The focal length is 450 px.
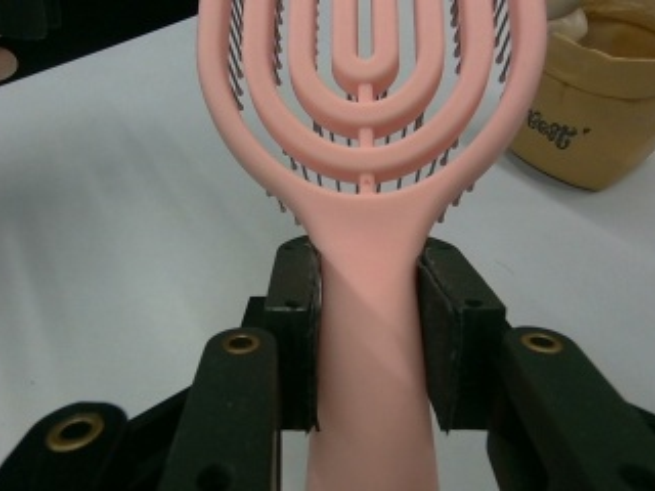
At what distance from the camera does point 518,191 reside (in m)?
0.253

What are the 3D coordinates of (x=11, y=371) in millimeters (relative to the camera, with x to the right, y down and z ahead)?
(-157, 62, 218)

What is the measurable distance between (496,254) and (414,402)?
16.9cm

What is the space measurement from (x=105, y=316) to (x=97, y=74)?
298 mm

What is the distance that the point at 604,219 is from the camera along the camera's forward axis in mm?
232

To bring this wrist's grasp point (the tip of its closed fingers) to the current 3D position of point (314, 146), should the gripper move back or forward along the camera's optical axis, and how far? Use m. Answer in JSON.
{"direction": "back", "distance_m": 0.033}

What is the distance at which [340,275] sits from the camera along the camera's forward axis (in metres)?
0.078

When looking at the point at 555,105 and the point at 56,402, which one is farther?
the point at 555,105

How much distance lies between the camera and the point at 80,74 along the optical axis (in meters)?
0.430

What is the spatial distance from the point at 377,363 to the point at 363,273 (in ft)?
0.050

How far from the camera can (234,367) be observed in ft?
0.180

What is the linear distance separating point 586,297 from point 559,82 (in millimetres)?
105

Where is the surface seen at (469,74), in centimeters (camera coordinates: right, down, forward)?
(2.5, -3.0, 7.9)

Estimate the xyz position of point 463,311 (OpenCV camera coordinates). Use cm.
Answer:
(1.9, 0.9, 6.3)

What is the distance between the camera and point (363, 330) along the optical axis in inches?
2.97

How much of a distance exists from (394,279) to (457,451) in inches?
4.81

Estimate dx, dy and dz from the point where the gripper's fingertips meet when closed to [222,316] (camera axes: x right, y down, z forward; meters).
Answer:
(-0.061, 0.029, 0.111)

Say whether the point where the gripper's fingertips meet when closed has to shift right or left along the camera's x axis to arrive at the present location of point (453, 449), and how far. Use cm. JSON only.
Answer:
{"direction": "right", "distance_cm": 4.0}

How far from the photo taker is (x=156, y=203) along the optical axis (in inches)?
11.33

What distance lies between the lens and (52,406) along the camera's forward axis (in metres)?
0.203

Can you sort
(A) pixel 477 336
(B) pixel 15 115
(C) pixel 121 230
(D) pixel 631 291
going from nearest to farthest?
(A) pixel 477 336 < (D) pixel 631 291 < (C) pixel 121 230 < (B) pixel 15 115

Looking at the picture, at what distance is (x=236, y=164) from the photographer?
30.4cm

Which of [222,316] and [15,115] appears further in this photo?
[15,115]

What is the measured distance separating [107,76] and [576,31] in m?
0.392

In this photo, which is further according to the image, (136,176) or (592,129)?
(136,176)

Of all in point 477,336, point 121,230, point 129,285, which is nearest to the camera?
point 477,336

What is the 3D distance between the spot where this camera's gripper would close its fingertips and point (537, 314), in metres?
0.127
